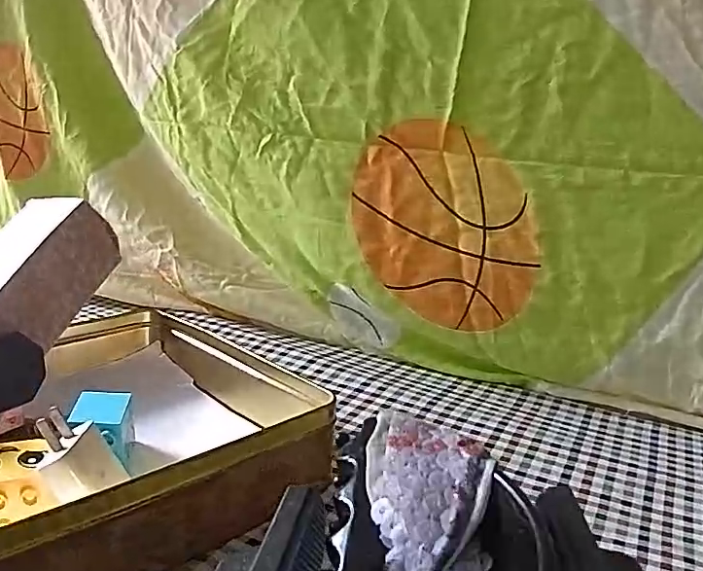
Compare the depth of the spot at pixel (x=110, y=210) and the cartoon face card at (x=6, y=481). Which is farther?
the spot at pixel (x=110, y=210)

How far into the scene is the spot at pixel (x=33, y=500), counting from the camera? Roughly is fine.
227mm

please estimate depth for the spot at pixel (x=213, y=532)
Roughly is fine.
255mm

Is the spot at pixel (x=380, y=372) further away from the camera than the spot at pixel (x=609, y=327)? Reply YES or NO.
YES

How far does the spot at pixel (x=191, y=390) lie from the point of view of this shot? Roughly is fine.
400mm

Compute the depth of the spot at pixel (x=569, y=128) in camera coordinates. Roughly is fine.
405mm

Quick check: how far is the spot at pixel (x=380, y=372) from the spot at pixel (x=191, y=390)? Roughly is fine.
166mm

